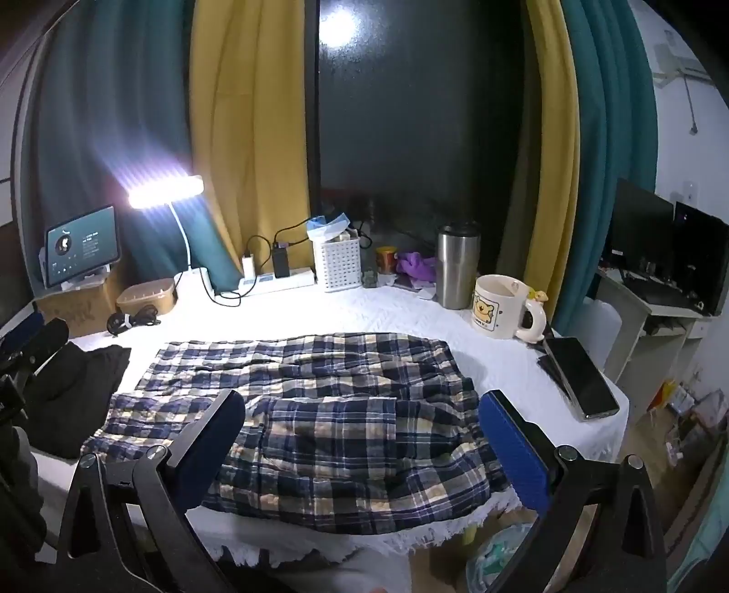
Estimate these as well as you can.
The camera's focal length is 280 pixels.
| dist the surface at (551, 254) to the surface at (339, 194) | 59.2 cm |
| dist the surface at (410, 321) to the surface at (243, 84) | 63.4 cm |
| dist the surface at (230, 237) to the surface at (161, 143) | 29.7 cm |
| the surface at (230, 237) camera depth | 60.8 cm |
